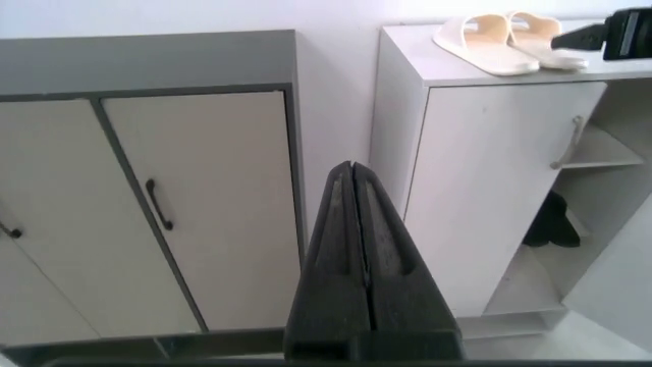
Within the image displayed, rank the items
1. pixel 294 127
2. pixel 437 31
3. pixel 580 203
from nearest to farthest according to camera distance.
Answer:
pixel 294 127
pixel 437 31
pixel 580 203

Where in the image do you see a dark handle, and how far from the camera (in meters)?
[158, 204], 0.521 meters

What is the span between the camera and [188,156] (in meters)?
0.47

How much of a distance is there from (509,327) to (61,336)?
114.1 cm

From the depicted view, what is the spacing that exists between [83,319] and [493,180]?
875 millimetres

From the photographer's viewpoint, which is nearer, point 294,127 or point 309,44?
point 294,127

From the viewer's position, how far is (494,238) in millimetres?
625

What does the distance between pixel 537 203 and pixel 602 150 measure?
20.9 cm

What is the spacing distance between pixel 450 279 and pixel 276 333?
45.2cm

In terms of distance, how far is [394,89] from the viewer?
0.55m

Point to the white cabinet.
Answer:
[489, 184]

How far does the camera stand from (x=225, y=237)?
575mm

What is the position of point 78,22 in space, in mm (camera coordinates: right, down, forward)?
(-427, -290, 594)

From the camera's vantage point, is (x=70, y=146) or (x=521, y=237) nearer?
(x=70, y=146)

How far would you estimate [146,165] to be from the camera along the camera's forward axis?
474 mm

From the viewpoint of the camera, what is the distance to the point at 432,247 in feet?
2.07

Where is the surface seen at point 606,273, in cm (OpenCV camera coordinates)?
(61.6, 18.5, 72.7)

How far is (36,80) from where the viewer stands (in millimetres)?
442

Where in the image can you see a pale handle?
(576,143)

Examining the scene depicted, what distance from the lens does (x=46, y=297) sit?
26.92 inches

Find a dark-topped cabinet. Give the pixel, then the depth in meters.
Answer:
[153, 61], 0.485 meters
